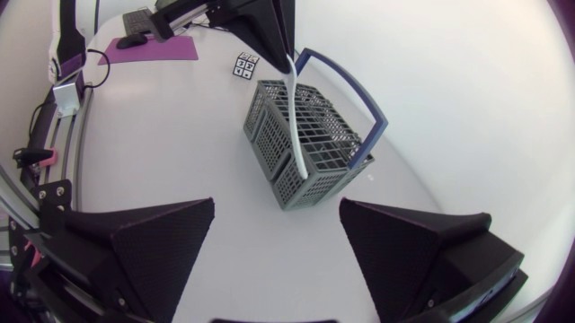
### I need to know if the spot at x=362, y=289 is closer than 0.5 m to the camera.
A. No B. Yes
B

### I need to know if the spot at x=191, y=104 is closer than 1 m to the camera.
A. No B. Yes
B

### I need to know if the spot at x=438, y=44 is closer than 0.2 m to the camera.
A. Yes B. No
B

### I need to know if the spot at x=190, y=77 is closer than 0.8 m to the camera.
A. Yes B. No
A

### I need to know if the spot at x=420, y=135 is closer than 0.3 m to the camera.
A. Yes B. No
B

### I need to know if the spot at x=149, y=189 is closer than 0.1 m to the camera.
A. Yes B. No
B

